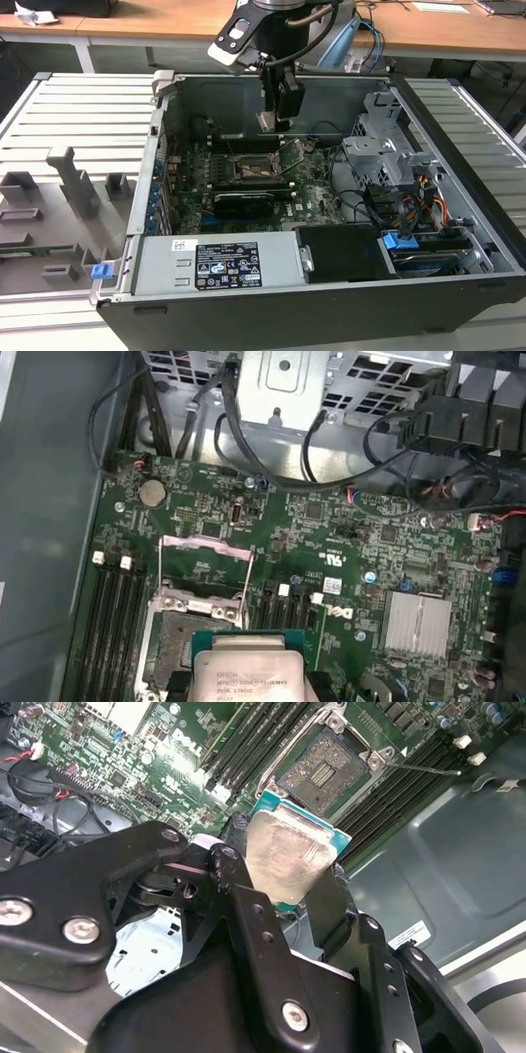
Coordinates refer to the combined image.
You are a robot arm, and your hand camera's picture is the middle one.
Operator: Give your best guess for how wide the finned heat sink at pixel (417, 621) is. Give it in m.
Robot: Just about 0.047 metres.
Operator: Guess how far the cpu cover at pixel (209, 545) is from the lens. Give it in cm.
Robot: 30.2 centimetres.
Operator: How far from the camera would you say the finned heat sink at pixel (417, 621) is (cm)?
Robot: 28.6 centimetres, roughly.
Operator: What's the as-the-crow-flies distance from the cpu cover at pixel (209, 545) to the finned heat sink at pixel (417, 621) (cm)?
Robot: Looks like 16.1 centimetres.
